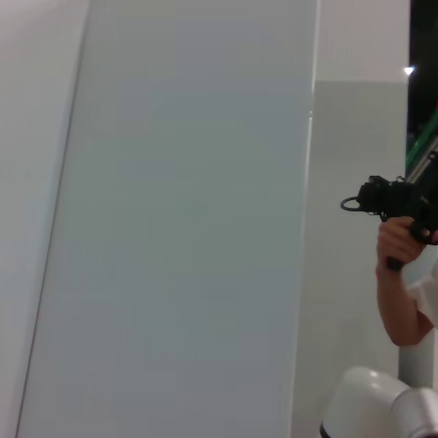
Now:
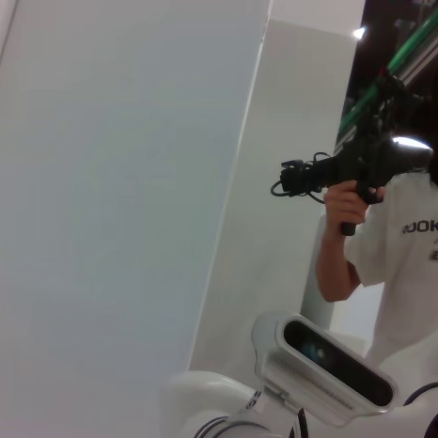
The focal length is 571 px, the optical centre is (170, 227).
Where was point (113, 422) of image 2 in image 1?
out of view
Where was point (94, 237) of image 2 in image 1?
[170, 334]
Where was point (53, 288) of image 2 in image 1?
[135, 391]
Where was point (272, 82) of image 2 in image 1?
[326, 138]
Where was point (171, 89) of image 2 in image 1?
[226, 176]
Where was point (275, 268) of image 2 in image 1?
[362, 327]
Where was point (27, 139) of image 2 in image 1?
[94, 245]
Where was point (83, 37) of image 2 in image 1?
[135, 139]
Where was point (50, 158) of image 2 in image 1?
[117, 260]
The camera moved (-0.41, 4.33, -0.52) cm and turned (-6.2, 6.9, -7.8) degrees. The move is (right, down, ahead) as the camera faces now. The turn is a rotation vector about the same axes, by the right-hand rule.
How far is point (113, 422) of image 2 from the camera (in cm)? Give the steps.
Same point in image 1: out of view, so can't triangulate
Estimated depth ≈ 81.9 cm
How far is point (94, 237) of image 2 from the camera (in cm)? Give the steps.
Same point in image 1: (170, 334)
Lens distortion: small
Corrected for the turn = (170, 334) rotated by (6.2, -6.9, 7.8) degrees = (91, 266)
Parallax in y = 266 − 237 = 29 px
Pixels from centre = 266 − 227 = 39 px
Depth = (focal length × move down − pixels from centre × move ahead) ÷ parallax = (571 × 4.33 − 39 × (-0.52)) ÷ 29 = (2472.43 − (-20.28)) ÷ 29 = 2492.71 ÷ 29 = 86.0 cm
